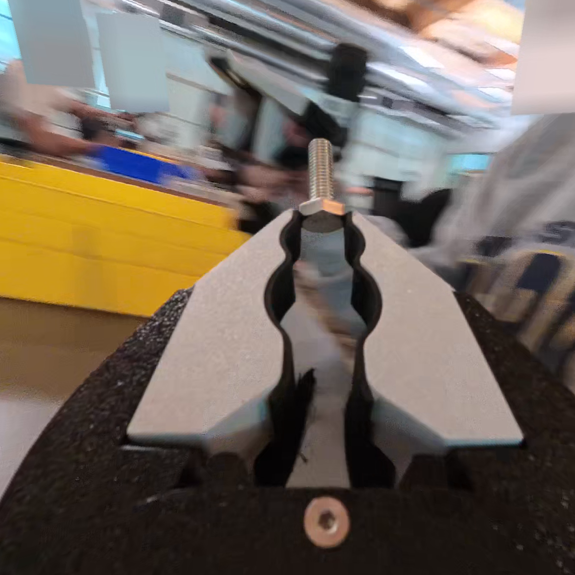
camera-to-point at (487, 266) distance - 31.8 cm.
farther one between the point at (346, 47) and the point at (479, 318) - The point at (346, 47).
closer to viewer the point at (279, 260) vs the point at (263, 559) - The point at (263, 559).
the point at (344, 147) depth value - 33.9 cm.
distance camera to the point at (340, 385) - 36.1 cm.
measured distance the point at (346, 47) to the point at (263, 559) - 39.6 cm.
